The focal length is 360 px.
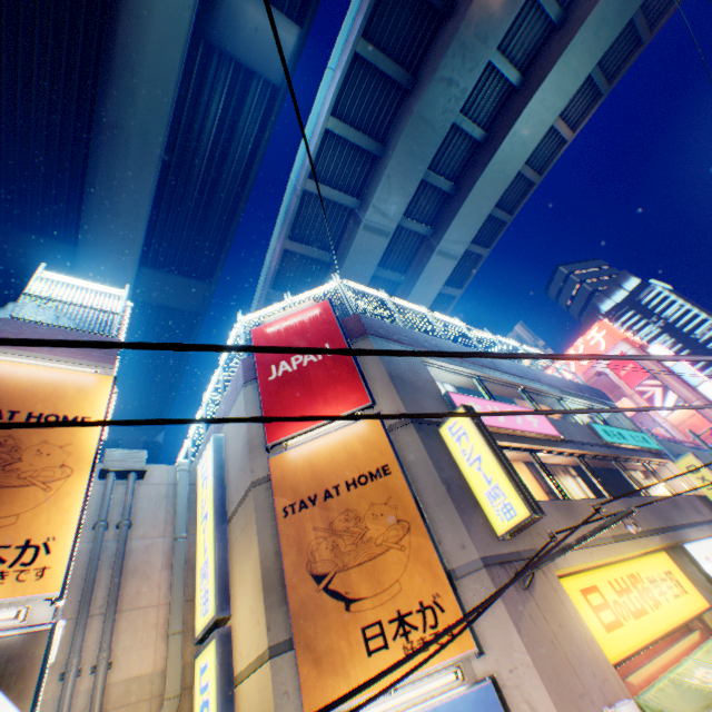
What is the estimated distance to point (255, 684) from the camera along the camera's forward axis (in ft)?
19.5

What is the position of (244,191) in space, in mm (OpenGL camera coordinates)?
(-6208, 9111, -19766)

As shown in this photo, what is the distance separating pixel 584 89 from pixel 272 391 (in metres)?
24.8

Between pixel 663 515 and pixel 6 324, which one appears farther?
pixel 663 515

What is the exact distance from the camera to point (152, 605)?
8281 millimetres

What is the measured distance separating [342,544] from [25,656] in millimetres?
4333

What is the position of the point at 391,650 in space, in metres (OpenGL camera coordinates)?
(0.52, -4.36, -5.27)

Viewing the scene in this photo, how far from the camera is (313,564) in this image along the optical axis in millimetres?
6293

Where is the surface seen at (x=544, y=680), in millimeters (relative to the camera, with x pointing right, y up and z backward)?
(2586, -4448, -4883)

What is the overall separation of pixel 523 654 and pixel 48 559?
6952 mm

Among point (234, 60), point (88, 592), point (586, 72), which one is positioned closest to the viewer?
point (88, 592)

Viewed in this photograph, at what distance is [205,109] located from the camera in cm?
1684

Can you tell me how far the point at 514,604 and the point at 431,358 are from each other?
6.67m

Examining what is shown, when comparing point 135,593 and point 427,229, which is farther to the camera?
point 427,229

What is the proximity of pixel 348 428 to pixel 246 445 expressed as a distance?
2676 millimetres

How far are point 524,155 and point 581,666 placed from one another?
73.7 ft

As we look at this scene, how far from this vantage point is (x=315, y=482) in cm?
730

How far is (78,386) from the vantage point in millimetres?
7301

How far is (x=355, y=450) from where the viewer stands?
7559 millimetres

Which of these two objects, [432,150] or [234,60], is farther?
[432,150]

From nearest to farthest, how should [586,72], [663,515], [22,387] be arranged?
[22,387] < [663,515] < [586,72]

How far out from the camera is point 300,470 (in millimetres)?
7559

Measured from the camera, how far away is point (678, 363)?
144 ft
